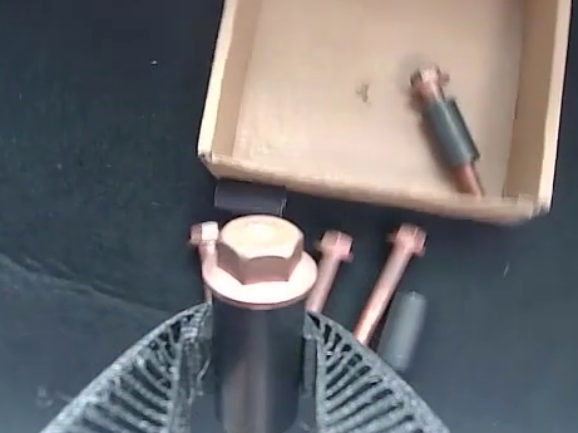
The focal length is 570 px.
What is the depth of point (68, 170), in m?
0.323
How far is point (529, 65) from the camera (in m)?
0.292
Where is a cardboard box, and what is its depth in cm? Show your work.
Position in the image: (236, 88)
Endpoints: (216, 48), (563, 83)
Apparent size = √((563 - 216)² + (83 - 48)²) = 349 px
Physical size ≈ 16.1 cm
Depth = focal length × physical size / apparent size = 570 × 16.1 / 349 = 26.3 cm
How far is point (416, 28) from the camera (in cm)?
31.5
